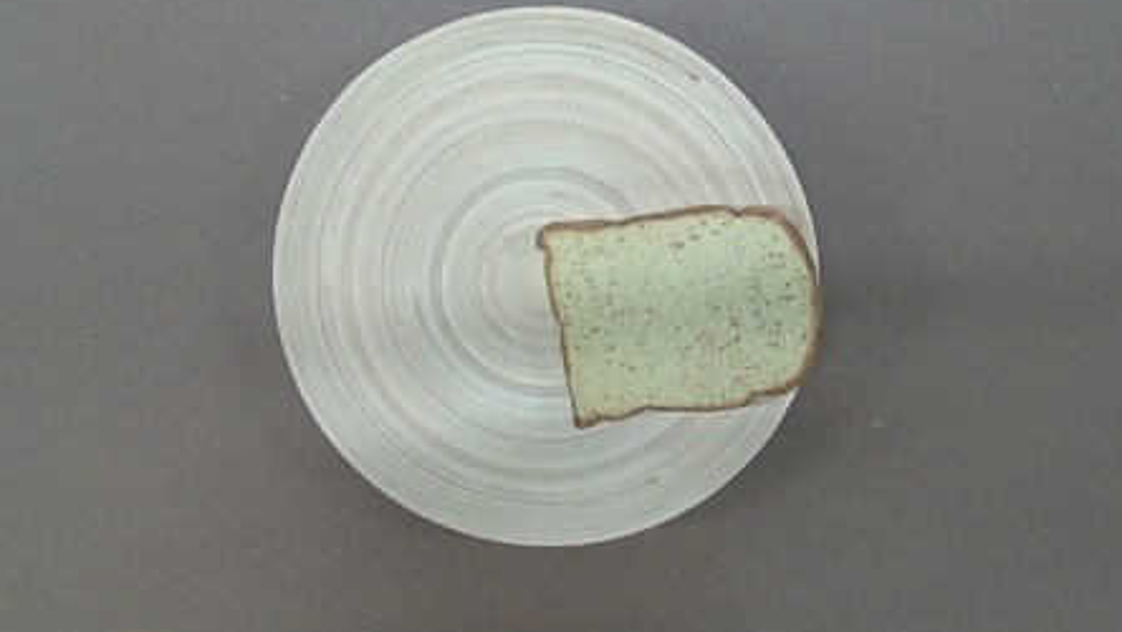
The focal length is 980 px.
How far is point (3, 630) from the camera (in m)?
0.643
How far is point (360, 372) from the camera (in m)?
0.564
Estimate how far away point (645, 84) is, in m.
0.514
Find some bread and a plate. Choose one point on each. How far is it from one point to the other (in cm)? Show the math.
Bread: at (688, 309), depth ~ 52.2 cm
Plate: at (509, 122), depth ~ 53.2 cm
Gap across the image ~ 13.9 cm
Depth gap = 53.2 - 52.2 = 1.0 cm
Total distance = sqrt(gap across the image**2 + depth gap**2) = sqrt(13.9**2 + 1.0**2) = 13.9 cm
